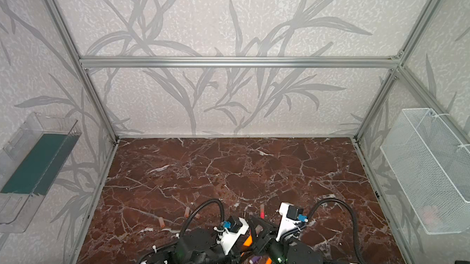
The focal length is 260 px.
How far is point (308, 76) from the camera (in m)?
1.05
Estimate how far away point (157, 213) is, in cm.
98.2
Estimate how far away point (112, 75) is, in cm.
102.4
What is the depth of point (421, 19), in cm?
84.8
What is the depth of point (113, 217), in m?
0.97
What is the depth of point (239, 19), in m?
0.88
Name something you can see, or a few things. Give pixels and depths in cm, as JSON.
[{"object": "horizontal aluminium crossbar", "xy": [83, 61], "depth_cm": 95.4}, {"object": "aluminium frame post", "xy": [53, 3], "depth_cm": 80.0}, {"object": "white wire mesh basket", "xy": [438, 195], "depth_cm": 79.3}]
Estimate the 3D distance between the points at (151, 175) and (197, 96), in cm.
39.2
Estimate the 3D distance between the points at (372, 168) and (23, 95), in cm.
133.9
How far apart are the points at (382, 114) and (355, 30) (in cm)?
40.3
